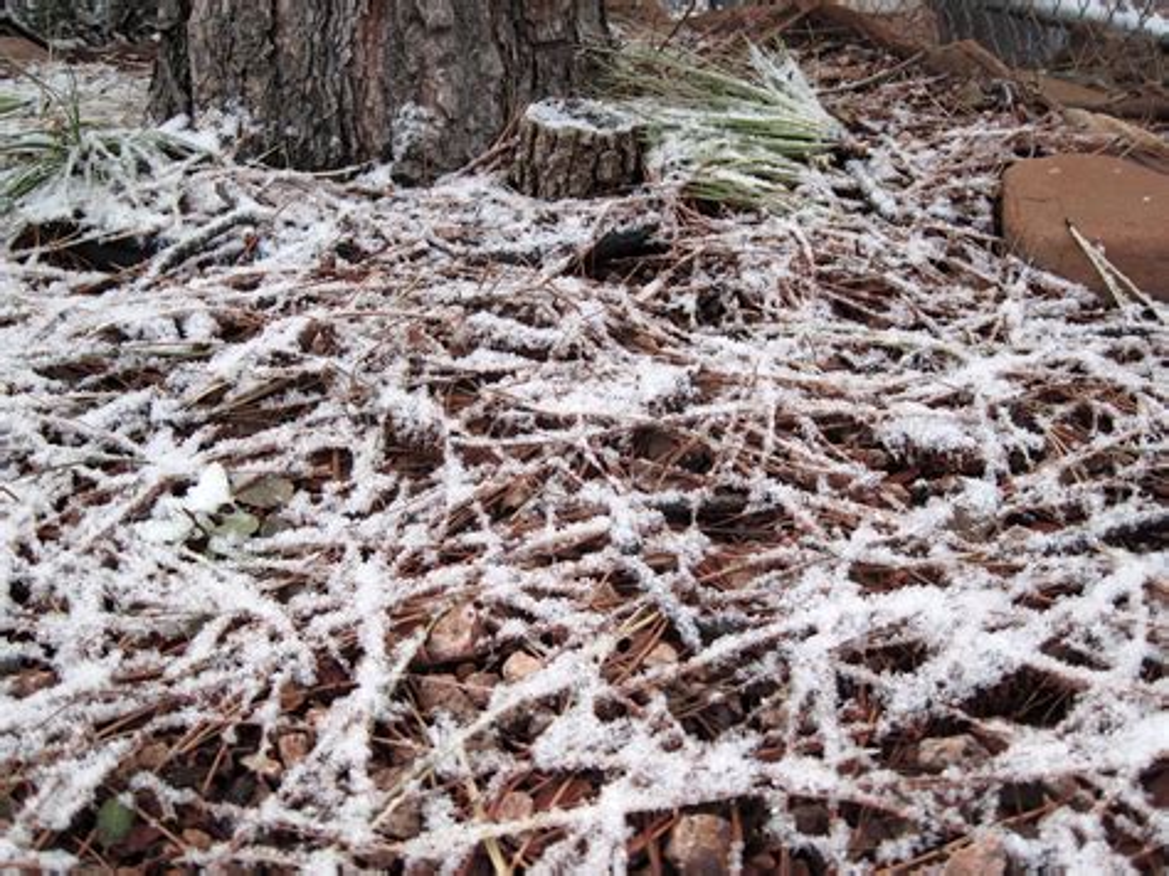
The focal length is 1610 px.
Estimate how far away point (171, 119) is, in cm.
165.9
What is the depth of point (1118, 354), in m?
1.390
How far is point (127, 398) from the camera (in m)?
1.312
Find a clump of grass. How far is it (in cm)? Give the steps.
Pixel: (726, 122)
Endpoints: (610, 72), (812, 159)
Size in the image = √((812 - 610)² + (159 - 72)²) = 220 px
Real size ≈ 23.0 cm
Depth = focal length × real size / size in the image = 1610 × 23.0 / 220 = 168.3 cm
